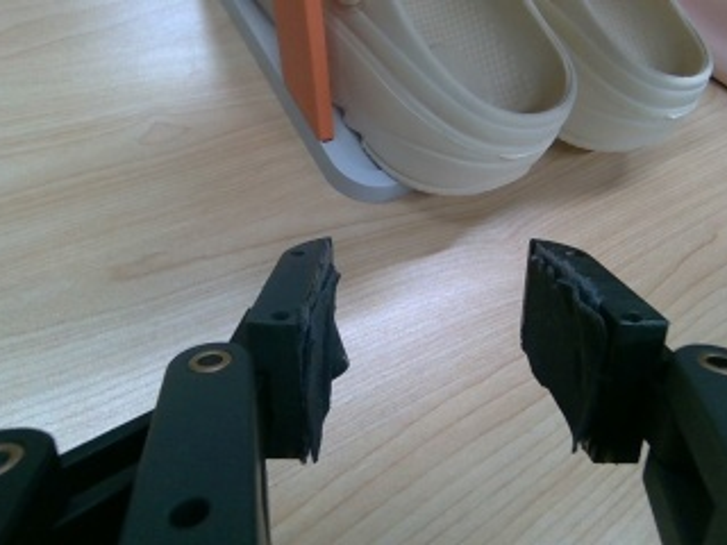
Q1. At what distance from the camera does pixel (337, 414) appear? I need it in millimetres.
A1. Around 180 mm

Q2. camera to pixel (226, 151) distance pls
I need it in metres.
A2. Around 0.218 m

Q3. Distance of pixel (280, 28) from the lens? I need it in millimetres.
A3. Around 212 mm

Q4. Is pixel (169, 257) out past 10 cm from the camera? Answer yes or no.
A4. Yes

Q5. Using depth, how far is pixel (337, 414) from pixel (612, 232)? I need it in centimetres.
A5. Around 18.1 cm

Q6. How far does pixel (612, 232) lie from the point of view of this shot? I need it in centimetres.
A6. Around 26.1 cm

